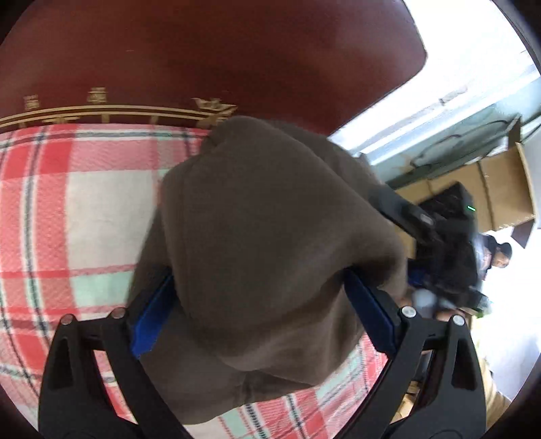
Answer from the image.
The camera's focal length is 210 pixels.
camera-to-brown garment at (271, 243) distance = 8.8cm
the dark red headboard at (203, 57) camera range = 12.0cm
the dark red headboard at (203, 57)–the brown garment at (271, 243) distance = 14.6cm
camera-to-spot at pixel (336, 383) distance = 20.9cm
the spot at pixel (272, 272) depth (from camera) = 8.6cm
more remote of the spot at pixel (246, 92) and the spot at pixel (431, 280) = the spot at pixel (246, 92)
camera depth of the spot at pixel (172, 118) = 16.5cm
